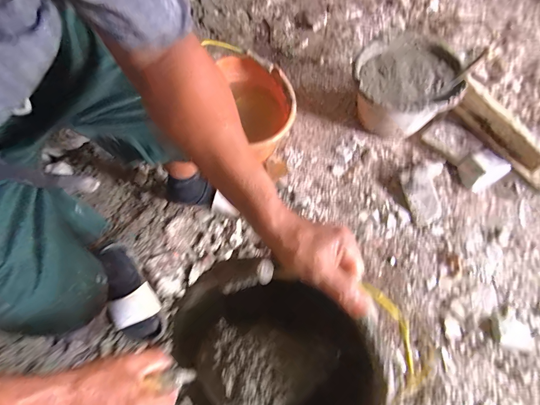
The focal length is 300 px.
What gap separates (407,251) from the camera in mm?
797

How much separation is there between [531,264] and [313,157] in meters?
0.655

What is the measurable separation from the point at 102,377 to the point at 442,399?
2.348ft

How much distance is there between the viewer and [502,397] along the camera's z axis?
65.3cm

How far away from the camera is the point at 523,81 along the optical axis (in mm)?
967

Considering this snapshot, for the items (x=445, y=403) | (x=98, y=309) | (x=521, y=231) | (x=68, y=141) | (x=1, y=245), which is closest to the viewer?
(x=1, y=245)

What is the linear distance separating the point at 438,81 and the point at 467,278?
1.712ft

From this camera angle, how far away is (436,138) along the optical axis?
881mm

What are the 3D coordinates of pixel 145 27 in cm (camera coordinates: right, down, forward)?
(-10.0, -14.1, 25.6)

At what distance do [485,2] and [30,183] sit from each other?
1489mm

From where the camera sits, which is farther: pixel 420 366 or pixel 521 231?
pixel 521 231

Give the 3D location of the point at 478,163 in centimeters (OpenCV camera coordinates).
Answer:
(57.2, -10.7, 80.9)

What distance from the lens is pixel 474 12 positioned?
1121 millimetres

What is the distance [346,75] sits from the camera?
104.0cm

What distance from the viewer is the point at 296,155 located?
37.06 inches

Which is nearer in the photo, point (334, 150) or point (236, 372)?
point (236, 372)

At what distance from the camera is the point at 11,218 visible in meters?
0.405

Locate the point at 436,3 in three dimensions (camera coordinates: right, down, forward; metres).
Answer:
(0.626, -0.742, 1.137)

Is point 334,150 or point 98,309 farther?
point 334,150

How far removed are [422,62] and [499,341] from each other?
0.737 metres

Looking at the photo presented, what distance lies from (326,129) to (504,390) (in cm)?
81.9

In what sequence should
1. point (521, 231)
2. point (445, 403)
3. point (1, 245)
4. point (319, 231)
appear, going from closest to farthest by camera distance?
point (319, 231) < point (1, 245) < point (445, 403) < point (521, 231)

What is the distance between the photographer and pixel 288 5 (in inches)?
47.17
